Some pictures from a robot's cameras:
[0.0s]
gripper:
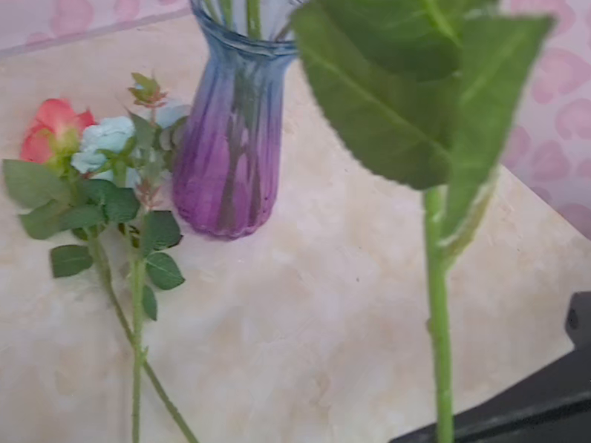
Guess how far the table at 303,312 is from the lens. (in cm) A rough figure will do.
Approx. 48 cm
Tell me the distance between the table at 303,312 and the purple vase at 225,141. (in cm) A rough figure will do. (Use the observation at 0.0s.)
Approx. 17 cm
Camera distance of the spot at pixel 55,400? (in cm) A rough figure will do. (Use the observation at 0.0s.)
Approx. 38 cm
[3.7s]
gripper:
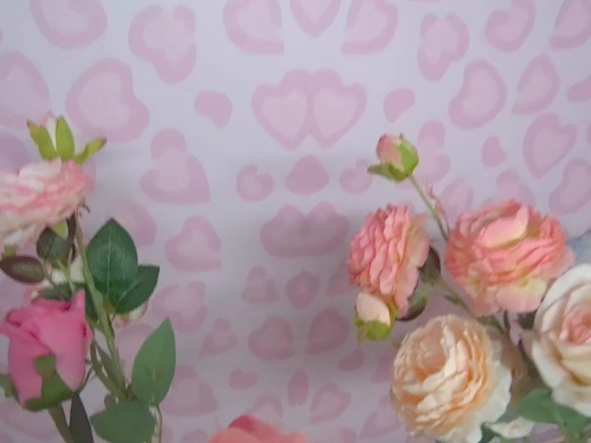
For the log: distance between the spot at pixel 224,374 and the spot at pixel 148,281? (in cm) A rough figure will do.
Approx. 29 cm
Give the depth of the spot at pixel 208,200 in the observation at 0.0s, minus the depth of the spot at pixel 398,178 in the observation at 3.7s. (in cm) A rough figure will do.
10 cm
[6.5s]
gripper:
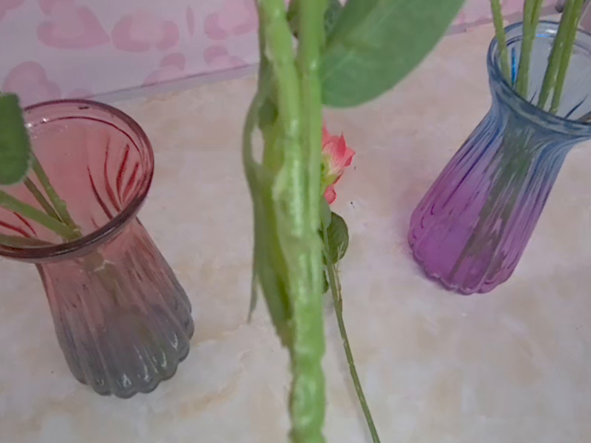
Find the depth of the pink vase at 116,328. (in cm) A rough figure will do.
Approx. 34 cm
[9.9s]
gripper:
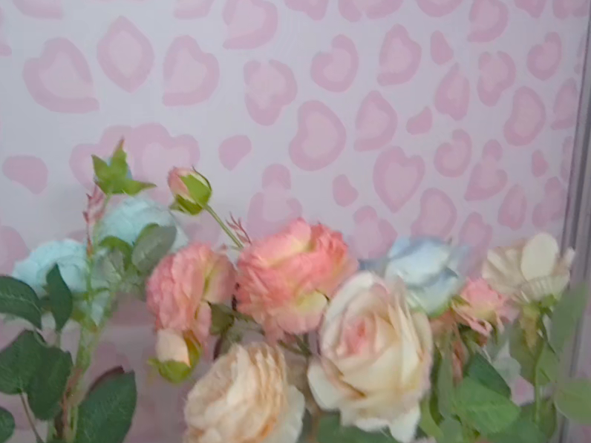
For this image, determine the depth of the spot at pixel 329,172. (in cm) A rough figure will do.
Approx. 58 cm
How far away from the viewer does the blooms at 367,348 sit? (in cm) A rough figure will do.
Approx. 25 cm
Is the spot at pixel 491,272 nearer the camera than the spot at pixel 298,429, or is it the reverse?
The spot at pixel 298,429
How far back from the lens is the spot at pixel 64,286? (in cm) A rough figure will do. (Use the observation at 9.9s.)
Approx. 33 cm
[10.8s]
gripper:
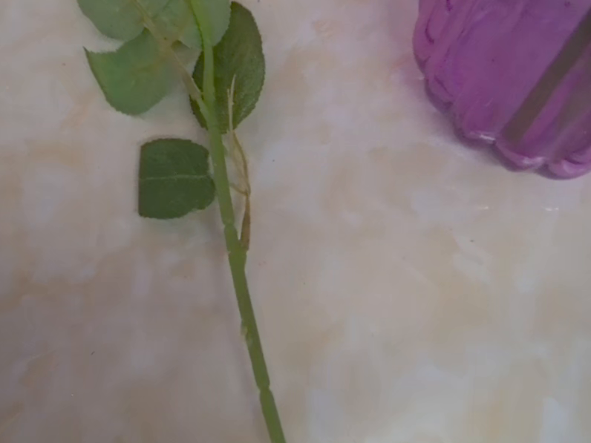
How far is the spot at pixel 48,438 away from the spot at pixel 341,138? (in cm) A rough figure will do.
Approx. 15 cm
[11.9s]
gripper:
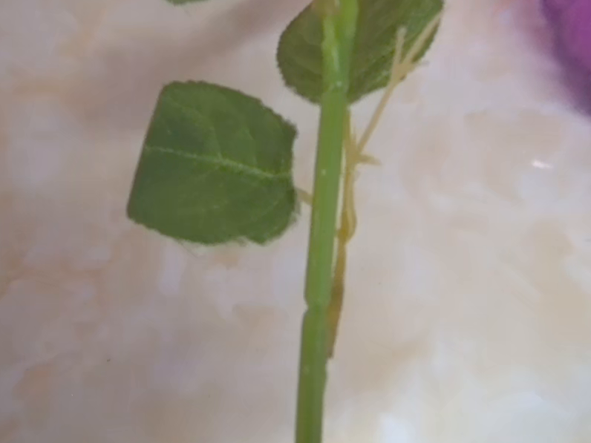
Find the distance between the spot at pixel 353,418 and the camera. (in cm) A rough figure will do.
Approx. 15 cm
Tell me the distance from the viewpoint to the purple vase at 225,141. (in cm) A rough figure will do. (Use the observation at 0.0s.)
Approx. 42 cm
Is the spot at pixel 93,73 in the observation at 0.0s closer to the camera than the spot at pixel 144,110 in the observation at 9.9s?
Nope
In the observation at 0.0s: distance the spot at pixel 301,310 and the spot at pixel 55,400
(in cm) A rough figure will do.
Approx. 22 cm
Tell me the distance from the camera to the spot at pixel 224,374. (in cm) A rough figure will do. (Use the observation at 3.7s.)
Approx. 61 cm
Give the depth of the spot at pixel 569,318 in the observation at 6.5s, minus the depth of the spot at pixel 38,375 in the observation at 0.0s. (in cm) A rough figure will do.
8 cm
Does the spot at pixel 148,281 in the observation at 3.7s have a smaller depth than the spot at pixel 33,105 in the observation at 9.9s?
Yep
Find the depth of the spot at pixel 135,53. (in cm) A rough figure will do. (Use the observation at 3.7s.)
Approx. 45 cm
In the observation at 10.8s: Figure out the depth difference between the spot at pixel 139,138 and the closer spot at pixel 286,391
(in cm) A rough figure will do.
Approx. 3 cm
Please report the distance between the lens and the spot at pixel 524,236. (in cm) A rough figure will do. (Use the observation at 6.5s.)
Approx. 43 cm
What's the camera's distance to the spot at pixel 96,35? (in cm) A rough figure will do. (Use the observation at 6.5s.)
Approx. 56 cm
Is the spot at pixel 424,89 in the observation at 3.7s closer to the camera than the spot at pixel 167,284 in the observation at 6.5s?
Nope
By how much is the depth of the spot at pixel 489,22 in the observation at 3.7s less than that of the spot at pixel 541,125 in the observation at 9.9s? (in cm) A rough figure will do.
15 cm
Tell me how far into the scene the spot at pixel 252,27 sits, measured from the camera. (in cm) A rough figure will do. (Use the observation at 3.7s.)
Approx. 47 cm
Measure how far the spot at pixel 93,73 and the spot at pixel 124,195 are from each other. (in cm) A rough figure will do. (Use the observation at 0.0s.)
Approx. 22 cm
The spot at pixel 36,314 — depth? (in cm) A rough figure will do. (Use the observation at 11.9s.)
Approx. 15 cm
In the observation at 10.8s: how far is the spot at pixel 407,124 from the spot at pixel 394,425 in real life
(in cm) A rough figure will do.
Approx. 11 cm
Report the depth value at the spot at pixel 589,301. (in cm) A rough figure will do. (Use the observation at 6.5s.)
Approx. 49 cm
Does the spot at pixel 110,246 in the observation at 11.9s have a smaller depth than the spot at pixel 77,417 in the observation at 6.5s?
Yep
